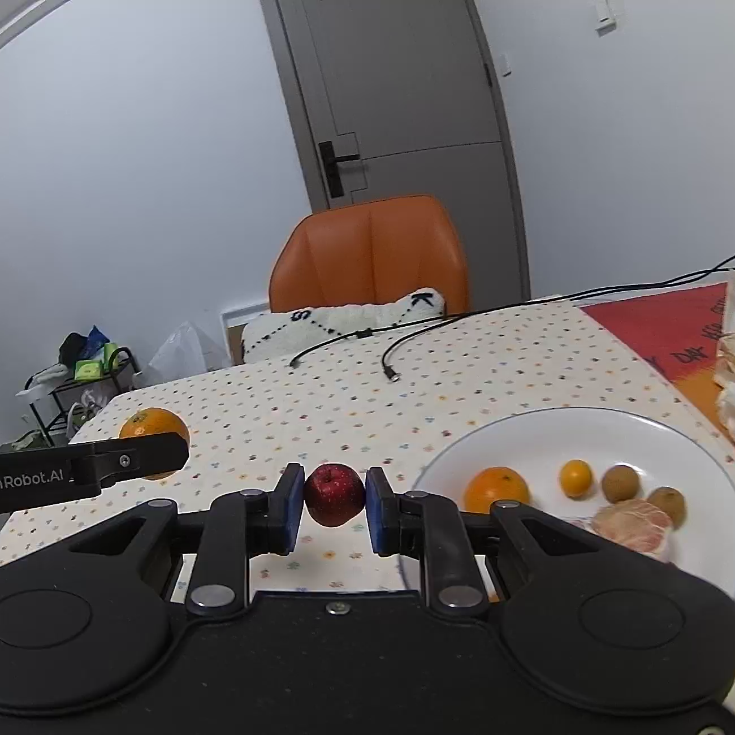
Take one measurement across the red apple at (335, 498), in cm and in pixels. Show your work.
Physical size ≈ 1.9 cm
Endpoints: (322, 464), (345, 522)
Size in pixels = sqrt((345 - 322)^2 + (522 - 464)^2) = 62 px
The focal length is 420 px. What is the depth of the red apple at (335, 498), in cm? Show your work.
Depth = focal length * physical size / size in pixels = 420 * 1.9 / 62 = 12.9 cm
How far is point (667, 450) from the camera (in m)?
0.213
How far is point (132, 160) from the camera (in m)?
1.519
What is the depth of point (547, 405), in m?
0.348
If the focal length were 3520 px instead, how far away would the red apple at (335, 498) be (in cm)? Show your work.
Depth = focal length * physical size / size in pixels = 3520 * 1.9 / 62 = 107.9 cm
